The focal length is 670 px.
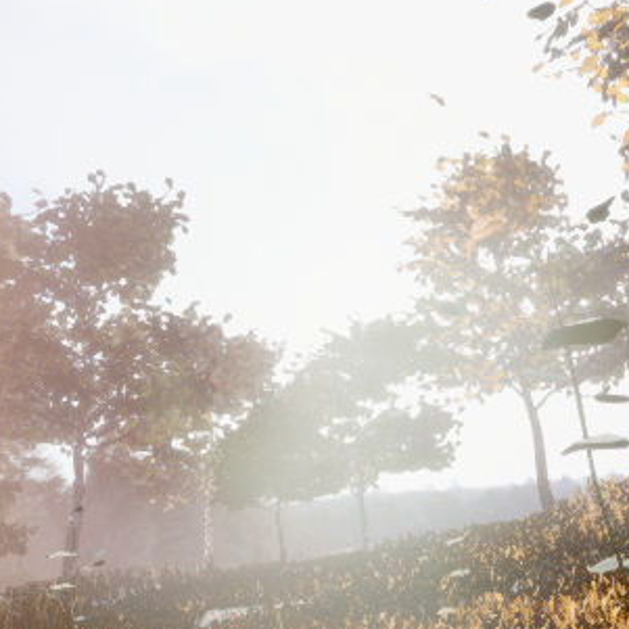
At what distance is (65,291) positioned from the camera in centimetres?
4611

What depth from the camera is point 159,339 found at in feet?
145

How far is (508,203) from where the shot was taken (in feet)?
181

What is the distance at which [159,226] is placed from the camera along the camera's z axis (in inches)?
1896

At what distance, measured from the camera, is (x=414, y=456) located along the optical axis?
52.1 metres

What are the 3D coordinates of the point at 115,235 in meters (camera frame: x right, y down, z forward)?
(-13.43, -5.54, 46.37)

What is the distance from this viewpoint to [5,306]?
4715cm

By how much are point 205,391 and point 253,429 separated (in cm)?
1071

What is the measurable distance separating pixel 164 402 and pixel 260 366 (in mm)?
15054

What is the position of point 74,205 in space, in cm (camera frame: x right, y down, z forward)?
(-1654, -766, 4715)

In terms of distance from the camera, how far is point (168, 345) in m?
44.5

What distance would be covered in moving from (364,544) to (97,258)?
29711mm

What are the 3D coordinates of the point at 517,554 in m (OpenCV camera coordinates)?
(5.45, 6.36, 17.77)

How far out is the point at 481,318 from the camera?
52821mm

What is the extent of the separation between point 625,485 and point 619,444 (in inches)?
1448

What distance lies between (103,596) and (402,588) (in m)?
21.4

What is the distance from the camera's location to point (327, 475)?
113ft
